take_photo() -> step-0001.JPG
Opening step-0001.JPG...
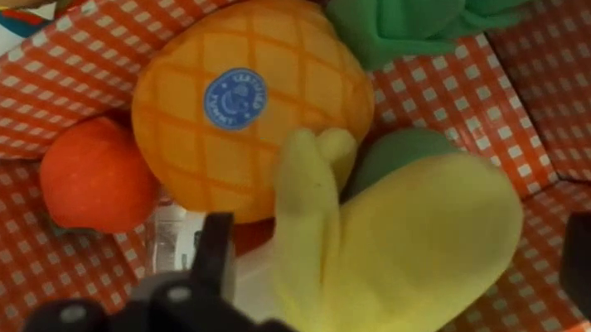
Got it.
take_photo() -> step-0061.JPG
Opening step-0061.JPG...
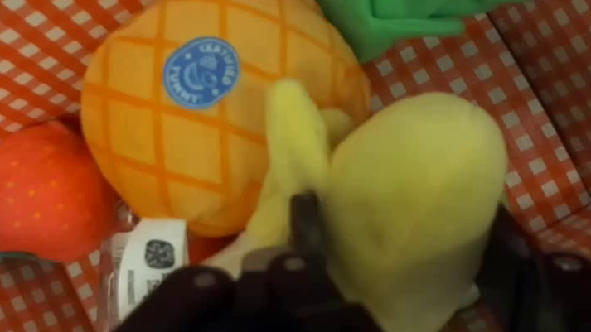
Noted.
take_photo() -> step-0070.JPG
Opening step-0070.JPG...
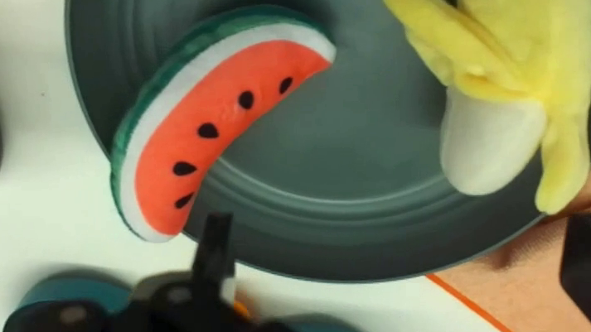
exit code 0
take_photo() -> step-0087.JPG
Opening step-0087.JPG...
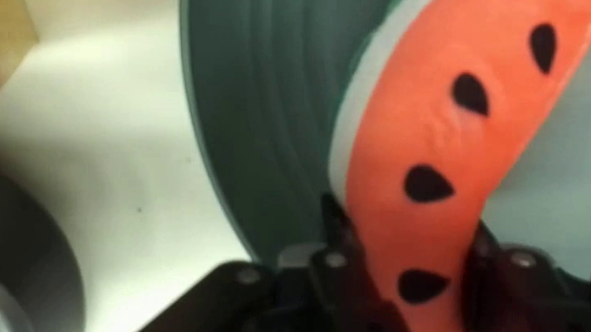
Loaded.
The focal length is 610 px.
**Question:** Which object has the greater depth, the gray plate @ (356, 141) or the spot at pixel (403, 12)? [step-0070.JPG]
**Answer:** The gray plate @ (356, 141).

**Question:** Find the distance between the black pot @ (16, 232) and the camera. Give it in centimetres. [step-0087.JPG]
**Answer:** 18.8 cm.

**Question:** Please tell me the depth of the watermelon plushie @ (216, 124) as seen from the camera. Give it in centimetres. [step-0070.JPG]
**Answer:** 27.0 cm.

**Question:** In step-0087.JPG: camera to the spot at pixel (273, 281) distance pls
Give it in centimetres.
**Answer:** 12.4 cm.

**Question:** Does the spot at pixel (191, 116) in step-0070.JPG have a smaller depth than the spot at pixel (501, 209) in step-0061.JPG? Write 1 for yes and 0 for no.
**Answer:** 0

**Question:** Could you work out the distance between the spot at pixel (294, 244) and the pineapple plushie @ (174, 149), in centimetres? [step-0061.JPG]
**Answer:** 5.3 cm.

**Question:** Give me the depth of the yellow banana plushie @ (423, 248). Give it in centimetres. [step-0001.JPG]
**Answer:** 18.4 cm.

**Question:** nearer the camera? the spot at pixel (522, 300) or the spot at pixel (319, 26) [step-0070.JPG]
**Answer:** The spot at pixel (319, 26).

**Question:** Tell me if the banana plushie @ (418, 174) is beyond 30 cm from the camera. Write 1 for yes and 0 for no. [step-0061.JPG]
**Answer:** 0

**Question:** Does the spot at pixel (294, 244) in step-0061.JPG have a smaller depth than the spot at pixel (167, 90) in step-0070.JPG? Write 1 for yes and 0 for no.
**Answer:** 1

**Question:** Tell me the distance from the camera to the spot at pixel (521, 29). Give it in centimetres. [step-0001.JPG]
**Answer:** 25.1 cm.

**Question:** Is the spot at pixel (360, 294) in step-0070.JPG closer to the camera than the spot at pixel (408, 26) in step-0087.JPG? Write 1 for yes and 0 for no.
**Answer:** 0

